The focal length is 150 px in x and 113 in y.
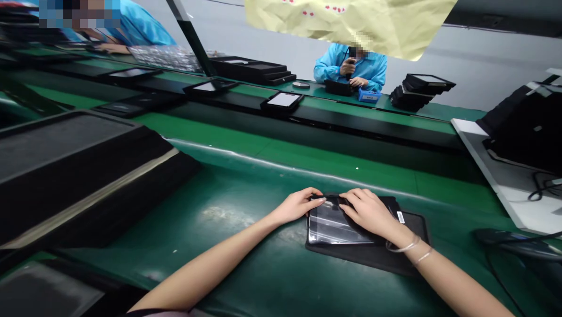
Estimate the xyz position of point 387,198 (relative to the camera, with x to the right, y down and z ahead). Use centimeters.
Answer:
(24.9, 12.8, 30.2)

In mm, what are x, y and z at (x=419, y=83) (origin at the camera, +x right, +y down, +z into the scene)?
(662, -489, 586)

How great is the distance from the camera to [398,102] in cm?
70.3

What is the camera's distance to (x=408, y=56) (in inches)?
4.85

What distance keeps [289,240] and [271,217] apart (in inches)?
3.16

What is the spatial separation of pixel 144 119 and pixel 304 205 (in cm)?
72.8

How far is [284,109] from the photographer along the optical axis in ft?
2.412

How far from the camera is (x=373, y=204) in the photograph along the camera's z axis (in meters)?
0.243

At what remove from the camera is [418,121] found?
0.619m

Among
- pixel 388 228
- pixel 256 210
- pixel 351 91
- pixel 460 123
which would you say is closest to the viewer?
pixel 388 228

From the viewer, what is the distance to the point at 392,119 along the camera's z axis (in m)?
0.661

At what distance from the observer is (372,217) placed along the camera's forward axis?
0.758 ft

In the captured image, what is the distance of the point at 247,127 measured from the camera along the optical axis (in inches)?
25.29

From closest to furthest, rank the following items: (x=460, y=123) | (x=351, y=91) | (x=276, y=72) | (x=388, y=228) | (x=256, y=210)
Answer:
(x=388, y=228) → (x=256, y=210) → (x=460, y=123) → (x=351, y=91) → (x=276, y=72)

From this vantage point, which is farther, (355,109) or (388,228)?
(355,109)

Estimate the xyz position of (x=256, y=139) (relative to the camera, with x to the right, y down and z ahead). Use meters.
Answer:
(-0.080, -0.089, 0.582)

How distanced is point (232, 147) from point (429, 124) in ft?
2.984

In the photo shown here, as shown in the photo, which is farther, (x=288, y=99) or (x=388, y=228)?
(x=288, y=99)

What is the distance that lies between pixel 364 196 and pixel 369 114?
658 mm

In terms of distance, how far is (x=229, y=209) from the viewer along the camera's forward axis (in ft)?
1.269

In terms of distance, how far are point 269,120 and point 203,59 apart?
720mm

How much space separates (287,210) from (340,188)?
0.151 metres
